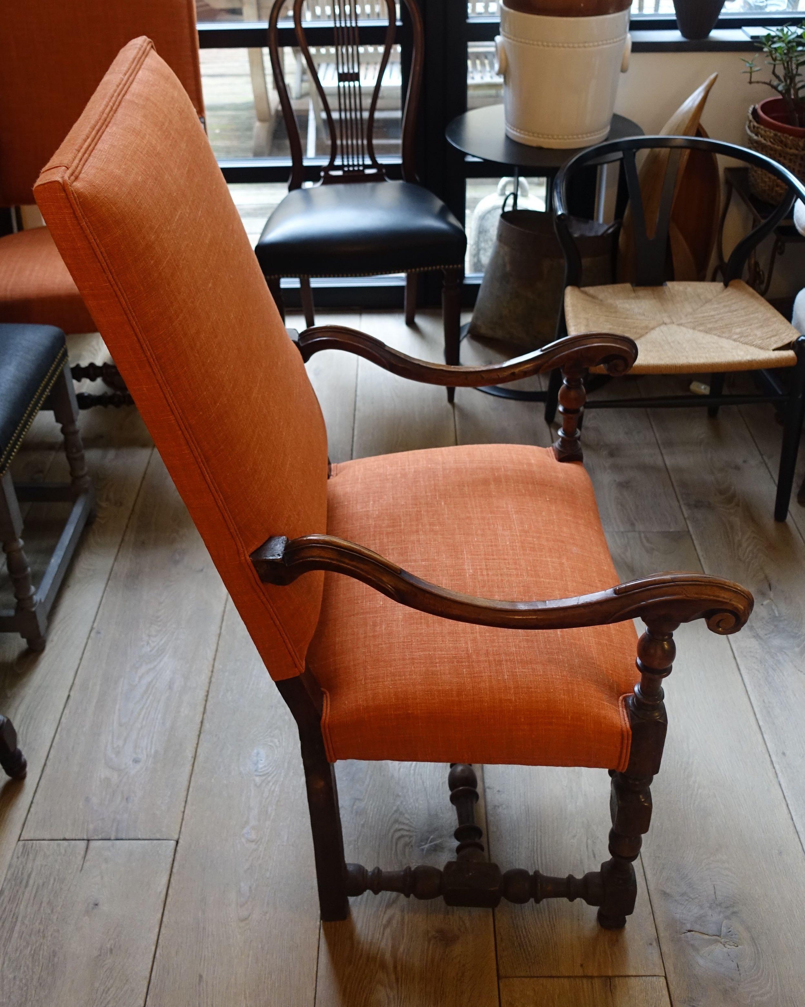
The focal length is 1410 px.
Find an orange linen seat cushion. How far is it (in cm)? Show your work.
Location: (461, 662)
Edges: (425, 453), (512, 761)
Apparent size = √((512 - 425)² + (761 - 453)²) = 320 px
Real size ≈ 37.0 cm
Distance = focal length × real size / apparent size = 1410 × 37.0 / 320 = 163.0 cm
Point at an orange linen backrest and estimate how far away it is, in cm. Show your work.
Location: (195, 335)
Edges: (105, 79), (301, 668)
Apparent size = √((301 - 105)² + (668 - 79)²) = 621 px
Real size ≈ 62.8 cm
Distance = focal length × real size / apparent size = 1410 × 62.8 / 621 = 142.6 cm
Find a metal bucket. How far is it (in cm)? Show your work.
Location: (535, 276)
Edges: (475, 336), (590, 222)
Apparent size = √((590 - 475)² + (336 - 222)²) = 162 px
Real size ≈ 32.9 cm
Distance = focal length × real size / apparent size = 1410 × 32.9 / 162 = 286.4 cm
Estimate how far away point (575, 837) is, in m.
1.914
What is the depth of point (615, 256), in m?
2.890
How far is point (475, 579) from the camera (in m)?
1.687
